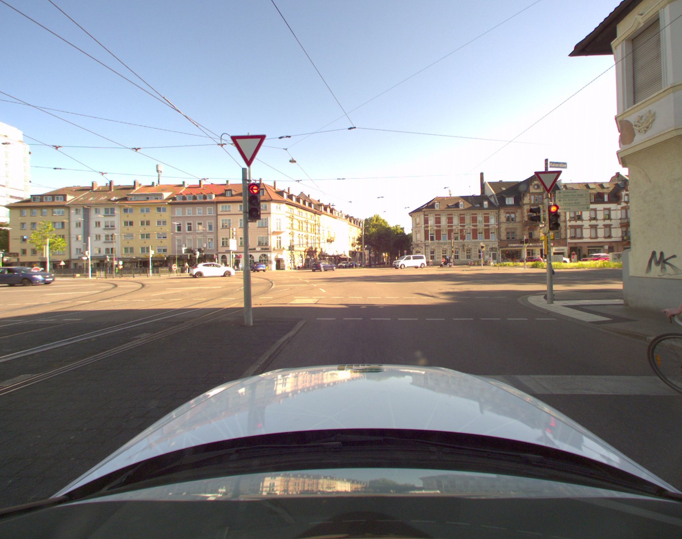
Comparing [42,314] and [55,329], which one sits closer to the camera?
[55,329]

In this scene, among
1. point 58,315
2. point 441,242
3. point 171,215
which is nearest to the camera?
point 58,315

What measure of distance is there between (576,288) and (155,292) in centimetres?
2014

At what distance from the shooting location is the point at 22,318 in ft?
27.3

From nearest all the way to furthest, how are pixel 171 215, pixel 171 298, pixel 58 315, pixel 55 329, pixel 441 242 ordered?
pixel 55 329 < pixel 58 315 < pixel 171 298 < pixel 441 242 < pixel 171 215

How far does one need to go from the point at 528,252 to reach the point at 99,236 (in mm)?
88491

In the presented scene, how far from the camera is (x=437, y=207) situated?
6118 cm

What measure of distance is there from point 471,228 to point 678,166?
53.8 meters

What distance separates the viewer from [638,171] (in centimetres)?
676

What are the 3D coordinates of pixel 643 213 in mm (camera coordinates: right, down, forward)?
(7765, -1419, 6703)

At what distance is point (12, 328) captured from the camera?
6864 millimetres

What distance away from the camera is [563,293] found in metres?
10.3

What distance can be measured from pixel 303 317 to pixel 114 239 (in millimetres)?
71248

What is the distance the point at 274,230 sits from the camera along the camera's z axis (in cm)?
5878

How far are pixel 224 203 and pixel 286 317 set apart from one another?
2308 inches

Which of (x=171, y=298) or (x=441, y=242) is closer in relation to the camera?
(x=171, y=298)

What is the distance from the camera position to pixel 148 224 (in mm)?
60387

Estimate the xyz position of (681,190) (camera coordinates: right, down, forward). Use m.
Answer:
(7.68, -1.74, 5.82)

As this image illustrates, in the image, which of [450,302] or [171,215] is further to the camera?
[171,215]

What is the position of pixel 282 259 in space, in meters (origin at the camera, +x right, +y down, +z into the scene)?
(-12.21, -2.22, 60.41)

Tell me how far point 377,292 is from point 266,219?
169ft

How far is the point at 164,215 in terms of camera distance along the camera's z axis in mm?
60257

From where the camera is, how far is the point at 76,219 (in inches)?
2421
